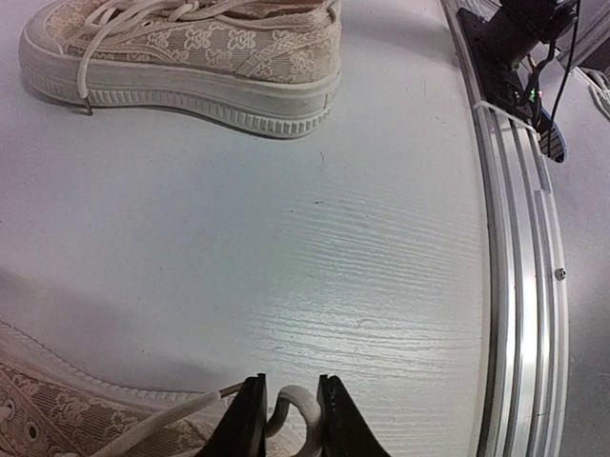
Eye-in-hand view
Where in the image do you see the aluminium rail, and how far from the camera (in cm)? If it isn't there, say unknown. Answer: 515,287, 21.1 cm
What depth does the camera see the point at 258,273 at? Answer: 18.1 cm.
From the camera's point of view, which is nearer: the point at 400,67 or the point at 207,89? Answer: The point at 207,89.
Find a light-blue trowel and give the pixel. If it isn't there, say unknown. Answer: unknown
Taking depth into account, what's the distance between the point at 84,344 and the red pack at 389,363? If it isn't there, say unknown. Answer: unknown
